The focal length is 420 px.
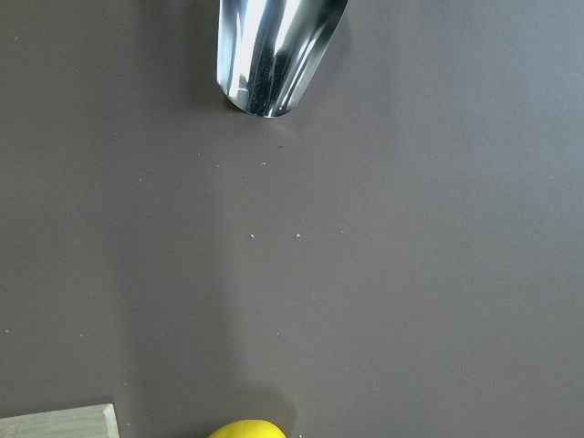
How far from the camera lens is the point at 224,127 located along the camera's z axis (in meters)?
0.358

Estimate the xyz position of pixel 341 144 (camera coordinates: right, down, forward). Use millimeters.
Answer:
(41, -62, 358)

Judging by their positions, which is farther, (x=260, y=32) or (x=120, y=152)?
(x=120, y=152)

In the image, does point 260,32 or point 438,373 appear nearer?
point 260,32

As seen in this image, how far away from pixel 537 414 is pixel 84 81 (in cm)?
48.7

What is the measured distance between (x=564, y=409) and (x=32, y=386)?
1.536 feet

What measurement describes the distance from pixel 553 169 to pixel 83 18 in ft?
1.372

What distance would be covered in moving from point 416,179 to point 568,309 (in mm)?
175

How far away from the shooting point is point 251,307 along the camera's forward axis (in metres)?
0.365

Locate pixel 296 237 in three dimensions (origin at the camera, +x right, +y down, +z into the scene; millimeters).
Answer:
(3, 17, 362)

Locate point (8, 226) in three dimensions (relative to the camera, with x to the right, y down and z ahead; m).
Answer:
(-0.245, 0.008, 0.362)

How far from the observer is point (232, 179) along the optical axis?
1.182ft

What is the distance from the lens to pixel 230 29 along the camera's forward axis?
33.1cm

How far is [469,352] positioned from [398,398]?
0.074 metres

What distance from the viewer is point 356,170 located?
14.15 inches

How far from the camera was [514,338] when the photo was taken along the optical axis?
1.202 feet

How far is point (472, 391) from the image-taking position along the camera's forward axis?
0.369 metres

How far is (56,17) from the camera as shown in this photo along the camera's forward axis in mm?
354

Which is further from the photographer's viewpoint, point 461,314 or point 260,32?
point 461,314

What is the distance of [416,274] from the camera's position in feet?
1.193

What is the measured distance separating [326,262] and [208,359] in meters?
0.133
